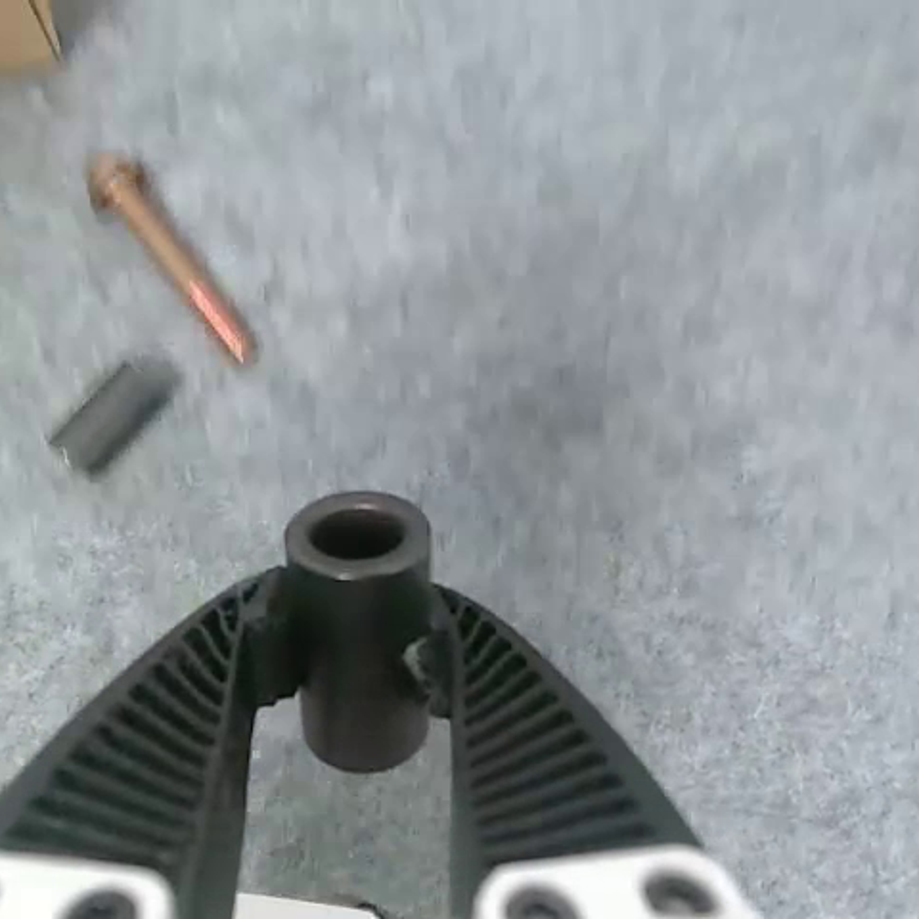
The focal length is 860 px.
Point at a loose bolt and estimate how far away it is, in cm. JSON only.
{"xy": [169, 259], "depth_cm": 27.0}
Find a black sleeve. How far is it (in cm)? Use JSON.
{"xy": [355, 642], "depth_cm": 11.9}
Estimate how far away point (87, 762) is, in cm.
9.0
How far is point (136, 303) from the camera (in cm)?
27.5
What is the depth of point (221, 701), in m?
0.104
